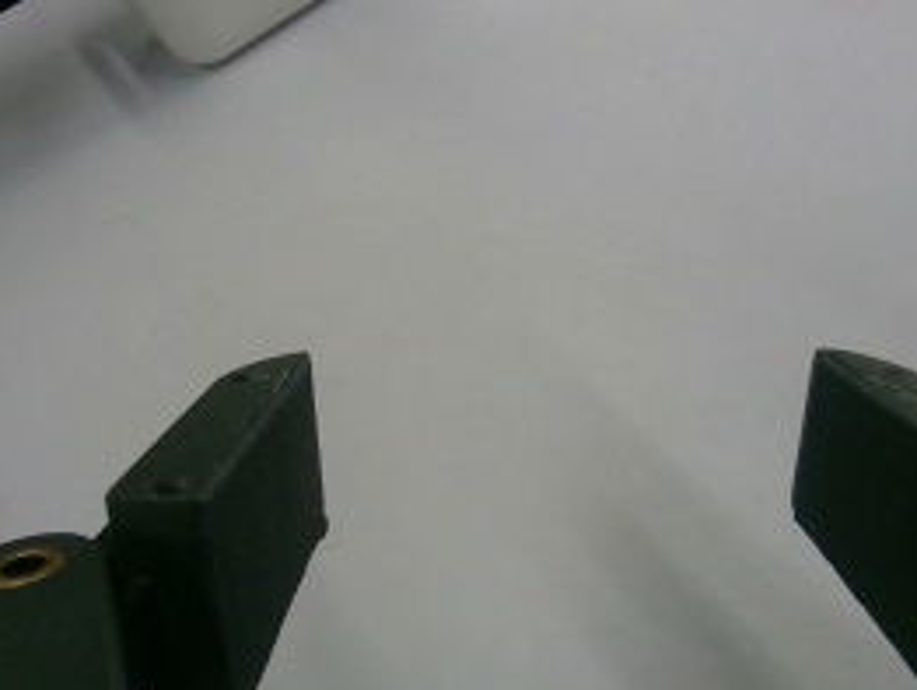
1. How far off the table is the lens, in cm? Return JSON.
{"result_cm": 14.7}
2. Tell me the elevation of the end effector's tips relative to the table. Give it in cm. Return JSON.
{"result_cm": 5.2}
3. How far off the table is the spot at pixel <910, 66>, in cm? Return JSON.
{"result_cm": 0.0}
